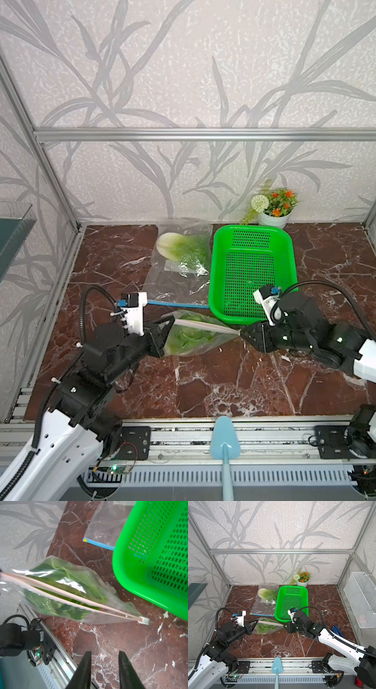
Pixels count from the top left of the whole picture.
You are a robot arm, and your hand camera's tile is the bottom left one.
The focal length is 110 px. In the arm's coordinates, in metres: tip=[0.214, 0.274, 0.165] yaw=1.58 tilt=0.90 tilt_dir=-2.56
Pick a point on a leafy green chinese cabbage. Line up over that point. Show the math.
Leafy green chinese cabbage: at (61, 577)
Going straight down, the gripper lands at: (147, 639)
Error right in the picture ≈ -0.080 m
Error up in the picture ≈ 0.091 m
Picture right, in the arm's axes = (cos(yaw), sin(yaw)) = (cos(1.58), sin(1.58)) = (-0.009, 1.000)
Picture up, in the arm's axes = (-sin(yaw), cos(yaw)) = (-1.000, -0.009)
Move = error right · picture right + error up · picture up = -0.080 · (-0.009, 1.000) + 0.091 · (-1.000, -0.009) = (-0.090, -0.081) m
New position = tip + move = (0.214, 0.274) + (-0.090, -0.081) = (0.124, 0.193) m
Length of the move = √((-0.090)² + (-0.081)²) = 0.121 m
Lined up already (within 0.02 m)? 0.121 ≥ 0.02, so no
